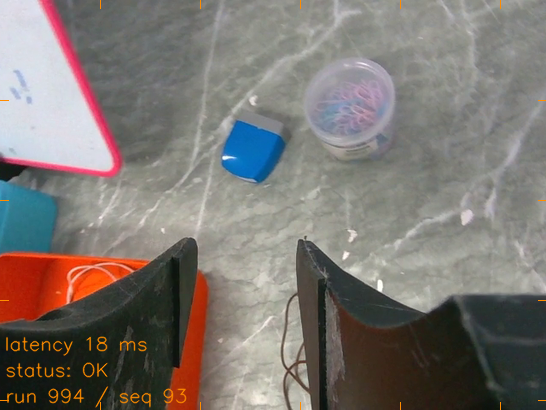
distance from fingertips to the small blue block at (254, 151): 15.7 centimeters
